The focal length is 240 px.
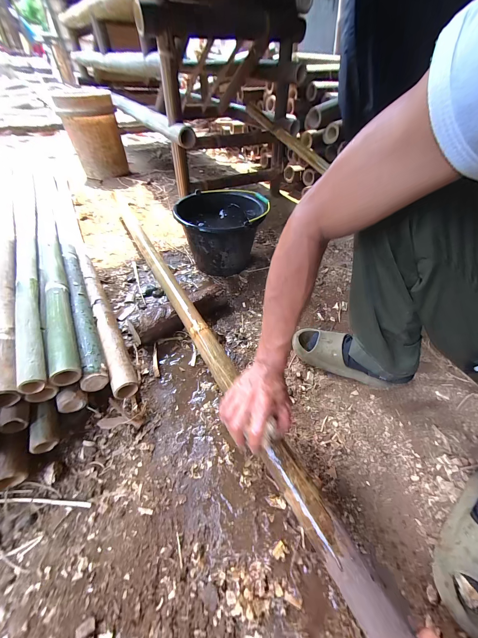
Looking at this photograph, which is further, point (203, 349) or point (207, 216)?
point (207, 216)

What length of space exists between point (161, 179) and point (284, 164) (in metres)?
0.700

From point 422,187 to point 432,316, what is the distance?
0.675 feet

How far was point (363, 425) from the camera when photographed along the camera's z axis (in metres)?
0.484

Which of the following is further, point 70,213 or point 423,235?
point 70,213

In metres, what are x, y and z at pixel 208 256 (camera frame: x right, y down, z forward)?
(-0.094, -0.194, 0.739)

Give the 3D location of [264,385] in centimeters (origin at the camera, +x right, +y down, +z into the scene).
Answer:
(4.1, 10.6, 37.7)

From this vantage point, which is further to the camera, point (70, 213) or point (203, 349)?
point (70, 213)

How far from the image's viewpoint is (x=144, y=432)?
1.529ft

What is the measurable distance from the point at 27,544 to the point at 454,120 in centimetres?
68.9

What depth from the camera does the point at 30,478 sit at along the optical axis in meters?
0.402

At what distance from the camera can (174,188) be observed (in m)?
1.249

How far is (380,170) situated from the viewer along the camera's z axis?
212 mm

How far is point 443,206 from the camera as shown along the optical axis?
248mm

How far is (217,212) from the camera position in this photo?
840 mm

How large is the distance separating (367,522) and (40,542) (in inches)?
19.88

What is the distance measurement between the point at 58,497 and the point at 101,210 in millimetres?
1091

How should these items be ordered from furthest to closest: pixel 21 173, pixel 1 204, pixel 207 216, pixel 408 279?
1. pixel 21 173
2. pixel 1 204
3. pixel 207 216
4. pixel 408 279

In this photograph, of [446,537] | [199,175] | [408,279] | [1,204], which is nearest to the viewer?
[408,279]

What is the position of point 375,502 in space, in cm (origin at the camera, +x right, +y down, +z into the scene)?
(23.2, 31.2, 40.1)

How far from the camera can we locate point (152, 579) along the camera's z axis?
1.118 feet

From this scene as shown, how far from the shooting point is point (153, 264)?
0.681 m

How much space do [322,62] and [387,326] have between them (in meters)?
1.472
